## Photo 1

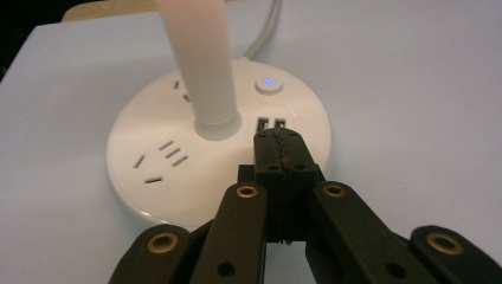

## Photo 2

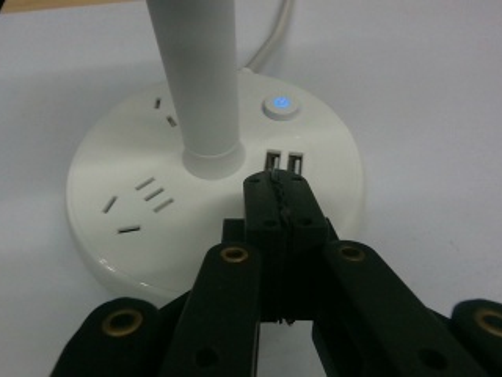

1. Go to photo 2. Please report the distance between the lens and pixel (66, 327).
Roughly 126 millimeters from the viewpoint.
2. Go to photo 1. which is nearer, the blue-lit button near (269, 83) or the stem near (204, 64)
The stem, by the look of it.
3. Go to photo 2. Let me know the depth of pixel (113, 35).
The camera is 246 millimeters from pixel (113, 35).
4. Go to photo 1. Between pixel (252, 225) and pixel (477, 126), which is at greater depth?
Pixel (477, 126) is more distant.
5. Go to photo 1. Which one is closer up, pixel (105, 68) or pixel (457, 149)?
Going with pixel (457, 149).
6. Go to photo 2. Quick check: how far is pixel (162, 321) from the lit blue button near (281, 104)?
Roughly 112 millimeters in a straight line.
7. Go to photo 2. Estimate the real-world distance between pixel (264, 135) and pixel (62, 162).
Looks like 110 millimeters.
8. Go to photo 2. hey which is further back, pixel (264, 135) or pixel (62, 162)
Pixel (62, 162) is more distant.
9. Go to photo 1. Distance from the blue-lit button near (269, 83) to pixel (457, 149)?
It's about 121 millimeters.
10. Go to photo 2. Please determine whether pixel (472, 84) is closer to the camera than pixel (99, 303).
no
